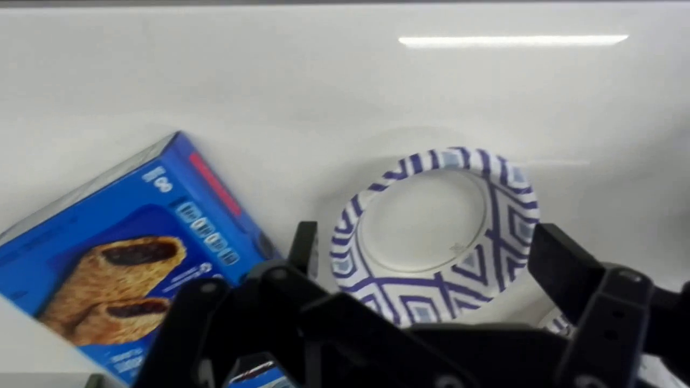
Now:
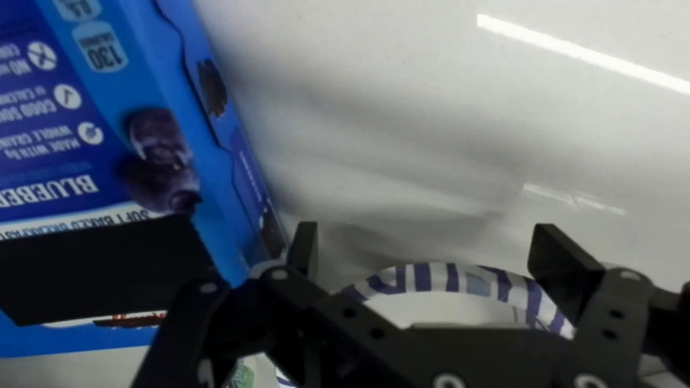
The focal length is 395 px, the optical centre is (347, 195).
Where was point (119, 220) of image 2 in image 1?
hidden
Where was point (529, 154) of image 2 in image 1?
[425, 219]
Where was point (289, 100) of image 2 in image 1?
hidden
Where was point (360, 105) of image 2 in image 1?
[335, 225]
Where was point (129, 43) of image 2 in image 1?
[239, 251]
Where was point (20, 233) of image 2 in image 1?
hidden
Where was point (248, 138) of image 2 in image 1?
[285, 257]
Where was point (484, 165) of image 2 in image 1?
[406, 231]
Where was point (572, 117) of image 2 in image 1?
[437, 198]
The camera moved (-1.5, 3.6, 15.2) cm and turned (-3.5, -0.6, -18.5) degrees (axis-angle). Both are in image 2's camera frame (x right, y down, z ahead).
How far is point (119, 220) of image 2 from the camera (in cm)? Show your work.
In image 1: hidden, so can't triangulate
Depth ≈ 13.3 cm
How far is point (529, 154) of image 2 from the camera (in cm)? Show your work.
In image 1: (425, 219)
Lens distortion: small
Corrected for the turn = (425, 219) rotated by (3.5, 0.6, 18.5) degrees = (421, 219)
Shift in x = 421 - 529 = -108 px
Pixels from centre = 421 - 347 = 74 px
Depth = (focal length · move right - pixels from centre · move ahead) / shift = (395 · (-1.5) - 74 · 15.2) / (-108) = (-592.5 - 1124.8) / (-108) = -1717.3 / (-108) = 15.9 cm
